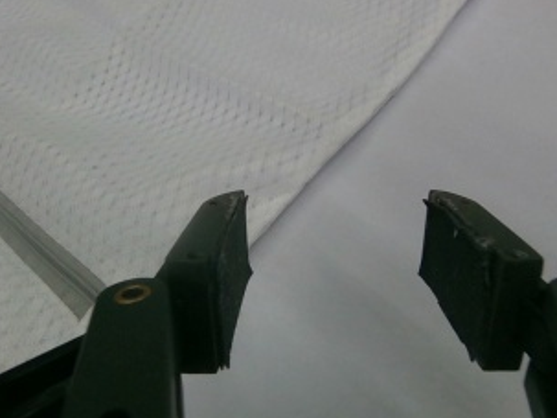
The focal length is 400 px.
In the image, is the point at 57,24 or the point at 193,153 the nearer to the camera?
the point at 193,153

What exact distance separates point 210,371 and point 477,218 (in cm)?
6.4

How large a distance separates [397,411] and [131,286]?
0.299 feet

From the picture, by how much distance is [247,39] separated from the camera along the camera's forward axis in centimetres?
21.7

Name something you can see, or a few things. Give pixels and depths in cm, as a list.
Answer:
- bag (153, 100): 20.5 cm
- zipper (8, 231): 18.1 cm

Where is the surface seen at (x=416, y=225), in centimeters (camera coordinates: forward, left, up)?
(14.8, -5.3, -0.6)

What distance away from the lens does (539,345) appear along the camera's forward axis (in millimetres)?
66

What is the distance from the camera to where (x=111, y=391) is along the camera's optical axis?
5.2cm

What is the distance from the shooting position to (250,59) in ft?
0.684

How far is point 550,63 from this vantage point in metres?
0.178

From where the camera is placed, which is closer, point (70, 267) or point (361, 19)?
point (70, 267)

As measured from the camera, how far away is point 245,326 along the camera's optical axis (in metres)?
0.141

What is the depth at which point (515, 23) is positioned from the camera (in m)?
0.194

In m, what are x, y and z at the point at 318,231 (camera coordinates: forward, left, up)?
(0.154, -0.016, -0.009)

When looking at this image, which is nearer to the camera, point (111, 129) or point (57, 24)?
point (111, 129)

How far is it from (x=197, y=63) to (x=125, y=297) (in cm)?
17.0

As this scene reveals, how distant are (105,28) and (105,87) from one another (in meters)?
0.051

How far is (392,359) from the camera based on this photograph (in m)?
0.126
